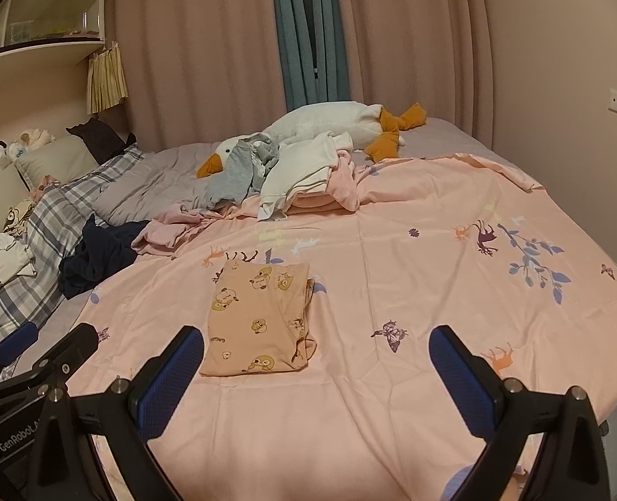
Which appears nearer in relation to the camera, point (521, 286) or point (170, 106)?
point (521, 286)

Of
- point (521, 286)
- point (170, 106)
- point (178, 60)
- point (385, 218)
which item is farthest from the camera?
point (170, 106)

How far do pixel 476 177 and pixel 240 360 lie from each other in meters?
0.79

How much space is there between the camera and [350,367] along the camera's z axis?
0.35 m

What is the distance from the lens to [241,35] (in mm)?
1088

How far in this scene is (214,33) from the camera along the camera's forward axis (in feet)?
3.48

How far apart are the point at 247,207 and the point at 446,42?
1.42 m

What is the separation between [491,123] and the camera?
1.25 metres

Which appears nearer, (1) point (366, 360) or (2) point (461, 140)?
(1) point (366, 360)

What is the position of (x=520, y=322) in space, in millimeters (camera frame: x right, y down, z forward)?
(349, 120, 335)

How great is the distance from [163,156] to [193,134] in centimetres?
32.4

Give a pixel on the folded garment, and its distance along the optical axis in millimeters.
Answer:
[259, 320], 411 millimeters

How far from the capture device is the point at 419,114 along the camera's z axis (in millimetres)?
1132

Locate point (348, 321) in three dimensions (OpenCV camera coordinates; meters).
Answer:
(0.064, 0.113, 0.418)

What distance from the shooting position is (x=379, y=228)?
621 mm

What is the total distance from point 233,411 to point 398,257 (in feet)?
1.35

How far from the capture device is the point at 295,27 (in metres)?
1.05

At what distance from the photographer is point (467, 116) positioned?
4.185 feet
